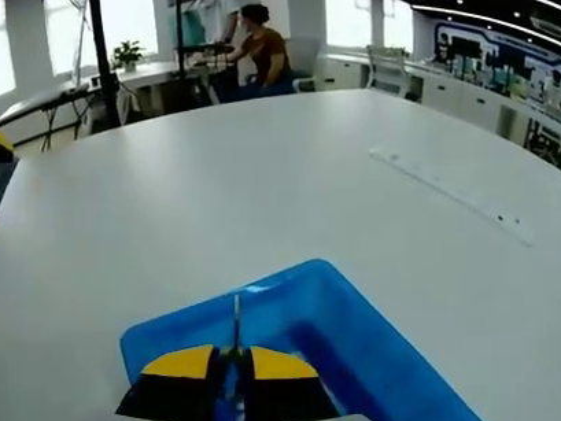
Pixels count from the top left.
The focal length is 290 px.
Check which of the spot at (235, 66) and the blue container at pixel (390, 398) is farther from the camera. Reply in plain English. the spot at (235, 66)
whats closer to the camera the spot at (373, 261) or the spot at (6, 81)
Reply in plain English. It's the spot at (373, 261).
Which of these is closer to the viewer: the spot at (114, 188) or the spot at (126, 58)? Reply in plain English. The spot at (114, 188) is the nearer one.
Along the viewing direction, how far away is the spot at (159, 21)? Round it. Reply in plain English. Depth: 3.1 m.
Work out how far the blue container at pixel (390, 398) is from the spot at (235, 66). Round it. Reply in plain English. ~2.4 m
